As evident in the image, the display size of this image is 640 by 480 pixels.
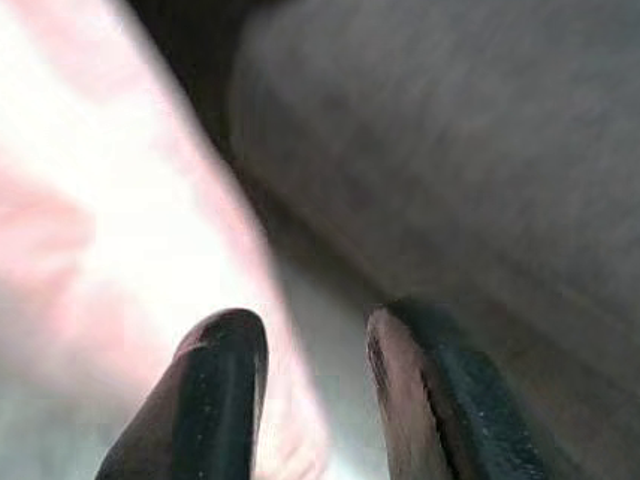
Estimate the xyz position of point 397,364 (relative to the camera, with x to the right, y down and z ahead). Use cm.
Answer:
(1.0, 1.7, 8.3)

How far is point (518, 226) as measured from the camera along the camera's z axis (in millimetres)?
411

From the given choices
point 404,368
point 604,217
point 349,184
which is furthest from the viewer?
point 349,184

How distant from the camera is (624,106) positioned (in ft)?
1.362

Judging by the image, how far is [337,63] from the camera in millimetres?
434

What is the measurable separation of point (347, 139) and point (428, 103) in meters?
0.061

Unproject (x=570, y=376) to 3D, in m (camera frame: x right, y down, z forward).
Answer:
(0.178, 0.098, 0.443)

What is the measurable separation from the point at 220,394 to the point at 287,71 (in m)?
0.402

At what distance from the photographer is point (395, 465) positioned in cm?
8.9

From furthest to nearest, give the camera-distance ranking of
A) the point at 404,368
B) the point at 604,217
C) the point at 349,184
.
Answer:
the point at 349,184, the point at 604,217, the point at 404,368

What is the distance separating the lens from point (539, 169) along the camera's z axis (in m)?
0.407

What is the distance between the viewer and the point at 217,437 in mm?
62

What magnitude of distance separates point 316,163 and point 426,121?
9.2cm

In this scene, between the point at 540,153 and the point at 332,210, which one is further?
the point at 332,210

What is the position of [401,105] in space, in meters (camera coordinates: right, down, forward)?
(0.055, -0.092, 0.425)

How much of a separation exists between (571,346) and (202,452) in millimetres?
413

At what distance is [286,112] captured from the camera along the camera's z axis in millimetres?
457

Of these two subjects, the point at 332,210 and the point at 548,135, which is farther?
the point at 332,210

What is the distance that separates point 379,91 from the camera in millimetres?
428

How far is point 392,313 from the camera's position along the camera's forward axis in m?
0.088

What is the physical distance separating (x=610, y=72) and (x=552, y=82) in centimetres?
3.9

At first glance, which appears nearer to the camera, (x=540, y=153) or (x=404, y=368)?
(x=404, y=368)

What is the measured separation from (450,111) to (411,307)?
35.1 centimetres
